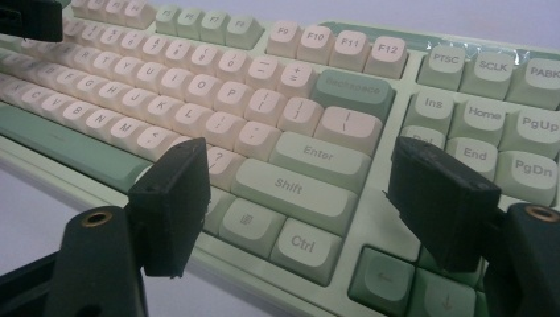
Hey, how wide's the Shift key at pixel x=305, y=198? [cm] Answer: Roughly 1.7 centimetres.
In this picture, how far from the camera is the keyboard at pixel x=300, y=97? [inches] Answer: Close to 5.6 inches.
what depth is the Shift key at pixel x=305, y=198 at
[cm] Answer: It's roughly 11.1 centimetres from the lens.
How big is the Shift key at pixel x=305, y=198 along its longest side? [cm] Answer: That's around 4.8 centimetres.
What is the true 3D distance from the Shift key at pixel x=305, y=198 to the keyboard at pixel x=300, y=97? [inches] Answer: Roughly 2.2 inches.
